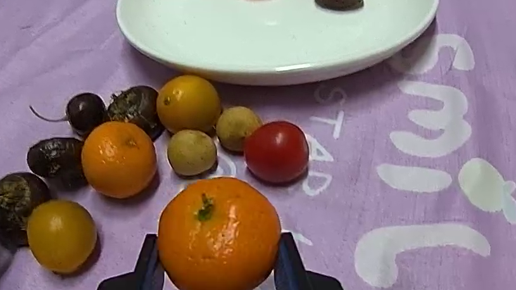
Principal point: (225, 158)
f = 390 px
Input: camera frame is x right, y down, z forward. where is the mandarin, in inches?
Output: [0.0, 0.9, 4.1]
